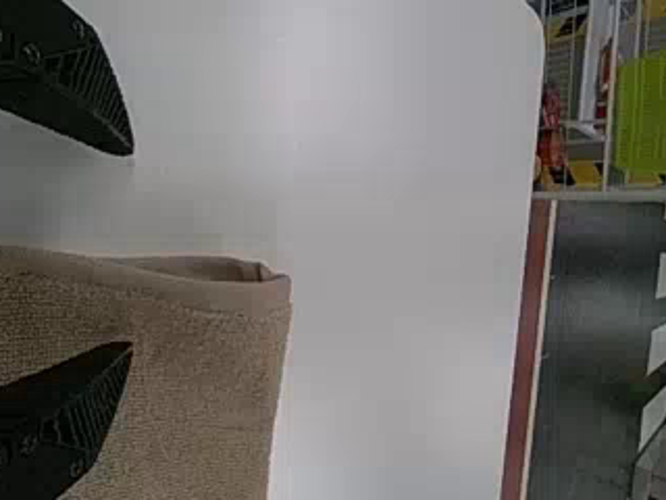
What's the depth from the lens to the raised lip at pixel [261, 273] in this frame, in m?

0.211 meters

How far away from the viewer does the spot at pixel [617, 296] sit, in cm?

437.6 centimeters

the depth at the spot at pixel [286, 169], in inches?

9.9 inches

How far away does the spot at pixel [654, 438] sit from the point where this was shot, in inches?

246.6 inches

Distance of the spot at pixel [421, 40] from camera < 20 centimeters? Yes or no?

No

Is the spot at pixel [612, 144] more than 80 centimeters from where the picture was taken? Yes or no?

Yes

